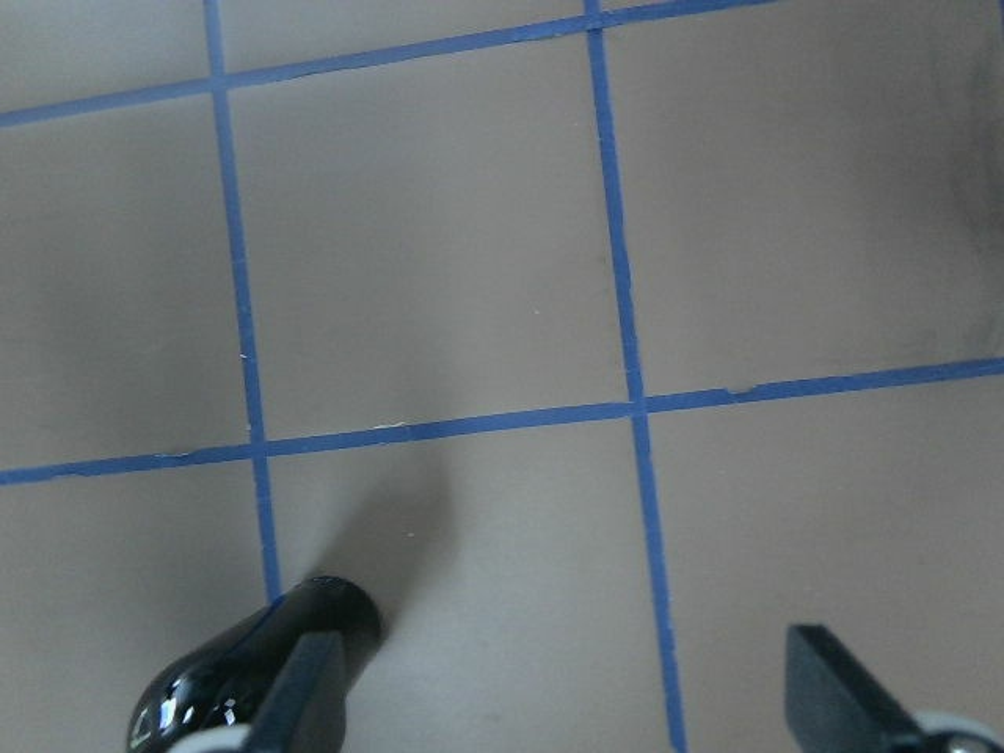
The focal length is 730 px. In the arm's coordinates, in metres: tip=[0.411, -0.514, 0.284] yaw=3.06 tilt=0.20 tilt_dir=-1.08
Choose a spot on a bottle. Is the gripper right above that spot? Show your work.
Bottle: at (214, 686)
Spot straight below the gripper: (579, 504)
Offset right in the image: about -0.154 m
Offset up in the image: about -0.058 m
Image right, in the arm's axes = (cos(yaw), sin(yaw)) = (cos(3.06), sin(3.06)) = (-0.997, 0.082)
Image up, in the arm's axes = (-sin(yaw), cos(yaw)) = (-0.082, -0.997)
Move = offset right * image right + offset up * image up = -0.154 * (-0.997, 0.082) + (-0.058) * (-0.082, -0.997) = (0.158, 0.045) m
New position = tip + move = (0.411, -0.514) + (0.158, 0.045) = (0.569, -0.469) m
Length of the move = sqrt(0.158^2 + 0.045^2) = 0.164 m
Lined up (within 0.02 m)? 0.164 >= 0.02, so no
